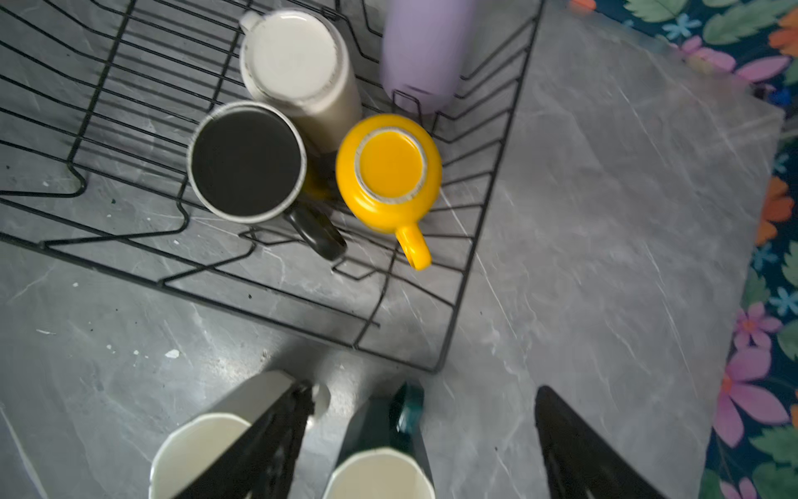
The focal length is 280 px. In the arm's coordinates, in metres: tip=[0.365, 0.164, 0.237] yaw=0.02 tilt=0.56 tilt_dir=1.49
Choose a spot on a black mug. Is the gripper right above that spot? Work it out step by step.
Black mug: pixel (247, 151)
Going straight down, the gripper lands at: (401, 307)
Error right in the image ≈ -0.109 m
Error up in the image ≈ 0.117 m
Image right, in the arm's axes = (cos(yaw), sin(yaw)) = (cos(0.02), sin(0.02)) = (1.000, 0.020)
Image up, in the arm's axes = (-sin(yaw), cos(yaw)) = (-0.020, 1.000)
Move = error right * image right + error up * image up = -0.109 * (1.000, 0.020) + 0.117 * (-0.020, 1.000) = (-0.111, 0.115) m
New position = tip + move = (0.365, 0.164) + (-0.111, 0.115) = (0.254, 0.279) m
Distance to move = sqrt((-0.111)^2 + 0.115^2) = 0.160 m
Lined up (within 0.02 m)? 0.160 >= 0.02, so no
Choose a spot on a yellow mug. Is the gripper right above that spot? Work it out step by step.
Yellow mug: pixel (389, 170)
Going straight down, the gripper lands at: (401, 307)
Error right in the image ≈ -0.012 m
Error up in the image ≈ 0.106 m
Image right, in the arm's axes = (cos(yaw), sin(yaw)) = (cos(0.02), sin(0.02)) = (1.000, 0.020)
Image up, in the arm's axes = (-sin(yaw), cos(yaw)) = (-0.020, 1.000)
Move = error right * image right + error up * image up = -0.012 * (1.000, 0.020) + 0.106 * (-0.020, 1.000) = (-0.014, 0.106) m
New position = tip + move = (0.365, 0.164) + (-0.014, 0.106) = (0.351, 0.270) m
Distance to move = sqrt((-0.014)^2 + 0.106^2) = 0.107 m
Lined up (within 0.02 m)? 0.107 >= 0.02, so no
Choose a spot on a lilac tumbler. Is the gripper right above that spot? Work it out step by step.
Lilac tumbler: pixel (428, 26)
Going straight down, the gripper lands at: (401, 307)
Error right in the image ≈ 0.016 m
Error up in the image ≈ 0.207 m
Image right, in the arm's axes = (cos(yaw), sin(yaw)) = (cos(0.02), sin(0.02)) = (1.000, 0.020)
Image up, in the arm's axes = (-sin(yaw), cos(yaw)) = (-0.020, 1.000)
Move = error right * image right + error up * image up = 0.016 * (1.000, 0.020) + 0.207 * (-0.020, 1.000) = (0.012, 0.207) m
New position = tip + move = (0.365, 0.164) + (0.012, 0.207) = (0.377, 0.371) m
Distance to move = sqrt(0.012^2 + 0.207^2) = 0.207 m
Lined up (within 0.02 m)? 0.207 >= 0.02, so no
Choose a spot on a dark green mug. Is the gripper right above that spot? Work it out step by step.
Dark green mug: pixel (380, 465)
Going straight down, the gripper lands at: (401, 307)
Error right in the image ≈ -0.017 m
Error up in the image ≈ -0.092 m
Image right, in the arm's axes = (cos(yaw), sin(yaw)) = (cos(0.02), sin(0.02)) = (1.000, 0.020)
Image up, in the arm's axes = (-sin(yaw), cos(yaw)) = (-0.020, 1.000)
Move = error right * image right + error up * image up = -0.017 * (1.000, 0.020) + (-0.092) * (-0.020, 1.000) = (-0.015, -0.092) m
New position = tip + move = (0.365, 0.164) + (-0.015, -0.092) = (0.350, 0.072) m
Distance to move = sqrt((-0.015)^2 + (-0.092)^2) = 0.093 m
Lined up (within 0.02 m)? 0.093 >= 0.02, so no
